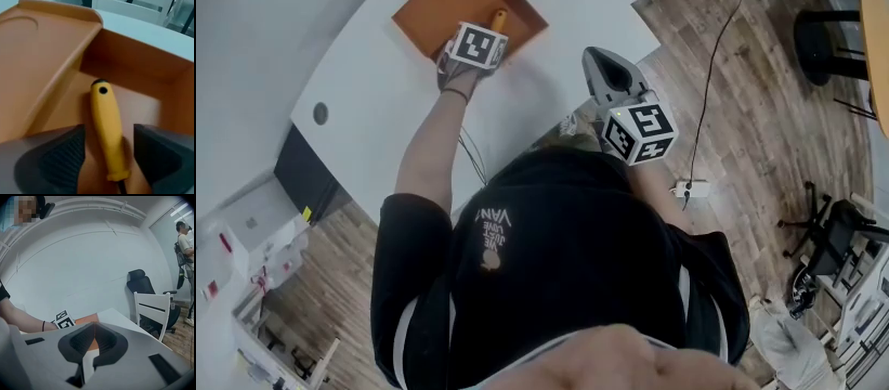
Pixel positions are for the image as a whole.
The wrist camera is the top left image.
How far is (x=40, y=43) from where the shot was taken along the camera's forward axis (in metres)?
0.098

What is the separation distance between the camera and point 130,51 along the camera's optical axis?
0.436 ft

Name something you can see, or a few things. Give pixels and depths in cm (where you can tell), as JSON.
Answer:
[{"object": "orange box", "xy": [137, 59], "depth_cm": 14.0}, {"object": "screwdriver", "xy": [105, 110]}]

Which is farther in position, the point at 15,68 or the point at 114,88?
the point at 114,88

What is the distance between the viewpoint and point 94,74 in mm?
155

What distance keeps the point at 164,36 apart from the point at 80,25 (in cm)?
22.3

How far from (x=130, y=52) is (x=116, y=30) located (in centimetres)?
13.1

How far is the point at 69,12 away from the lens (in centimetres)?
11.2

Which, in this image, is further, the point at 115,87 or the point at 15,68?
the point at 115,87

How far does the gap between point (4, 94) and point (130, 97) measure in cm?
12.6

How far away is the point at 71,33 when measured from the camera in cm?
10.4

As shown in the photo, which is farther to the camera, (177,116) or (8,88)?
(177,116)

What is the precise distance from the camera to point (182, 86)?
12.6 centimetres

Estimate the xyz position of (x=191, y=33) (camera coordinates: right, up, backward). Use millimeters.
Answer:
(1833, 1160, -1641)

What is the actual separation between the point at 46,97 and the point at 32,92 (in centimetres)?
1.0

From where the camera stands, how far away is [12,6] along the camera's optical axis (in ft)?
0.399

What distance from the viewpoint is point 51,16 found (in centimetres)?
11.6

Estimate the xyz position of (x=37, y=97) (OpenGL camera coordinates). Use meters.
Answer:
(-0.040, -0.002, -0.078)
